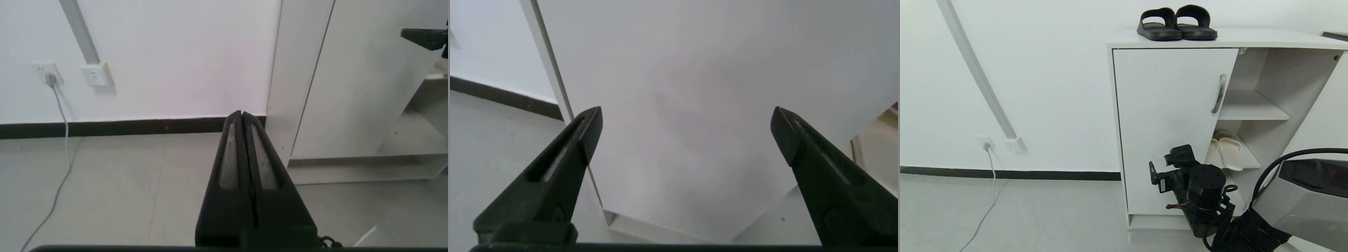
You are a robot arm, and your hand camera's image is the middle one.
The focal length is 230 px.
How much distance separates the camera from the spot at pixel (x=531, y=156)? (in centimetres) 64.6 cm
